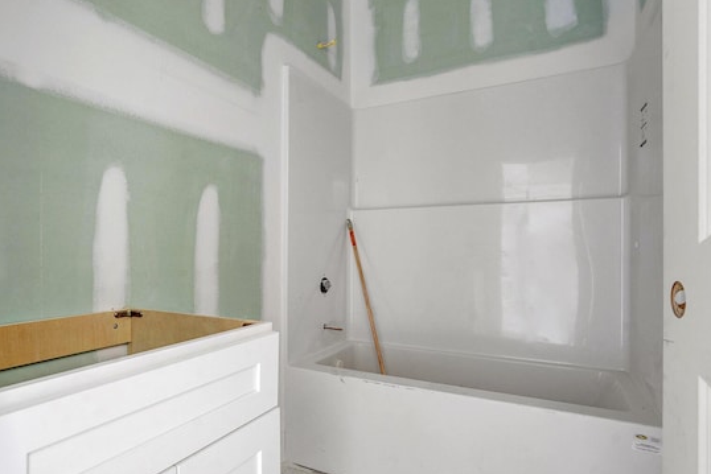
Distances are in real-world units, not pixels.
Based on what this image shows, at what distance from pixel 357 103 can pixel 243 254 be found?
4.64ft

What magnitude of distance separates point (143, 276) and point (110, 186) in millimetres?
293

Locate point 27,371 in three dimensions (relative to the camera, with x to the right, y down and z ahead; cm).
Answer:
(-81, 33, 86)

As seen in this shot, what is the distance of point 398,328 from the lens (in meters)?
2.30

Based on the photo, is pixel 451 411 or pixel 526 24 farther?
pixel 526 24

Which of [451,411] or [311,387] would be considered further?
[311,387]

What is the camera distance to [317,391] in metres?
1.67

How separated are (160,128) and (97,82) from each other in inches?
8.6

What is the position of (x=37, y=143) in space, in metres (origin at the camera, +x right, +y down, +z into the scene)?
(-0.80, -0.24, 0.91)

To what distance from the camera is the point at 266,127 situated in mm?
1735

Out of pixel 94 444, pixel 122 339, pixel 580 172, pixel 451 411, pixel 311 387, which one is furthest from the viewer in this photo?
pixel 580 172

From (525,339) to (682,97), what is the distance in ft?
5.52

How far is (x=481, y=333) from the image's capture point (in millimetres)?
2103

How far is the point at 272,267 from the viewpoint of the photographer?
69.3 inches

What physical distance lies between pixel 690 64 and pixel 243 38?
5.08 feet

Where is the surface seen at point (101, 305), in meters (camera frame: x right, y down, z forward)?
(-0.74, 0.20, 1.04)

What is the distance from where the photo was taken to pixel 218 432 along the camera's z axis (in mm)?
683

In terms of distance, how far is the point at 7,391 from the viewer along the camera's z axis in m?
0.43

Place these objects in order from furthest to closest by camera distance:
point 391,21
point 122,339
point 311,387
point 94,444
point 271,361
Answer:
point 391,21, point 311,387, point 122,339, point 271,361, point 94,444

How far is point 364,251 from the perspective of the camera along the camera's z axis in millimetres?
2417

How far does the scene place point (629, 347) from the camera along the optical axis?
5.96 feet

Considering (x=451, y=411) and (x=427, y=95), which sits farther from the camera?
(x=427, y=95)

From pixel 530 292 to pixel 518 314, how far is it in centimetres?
13
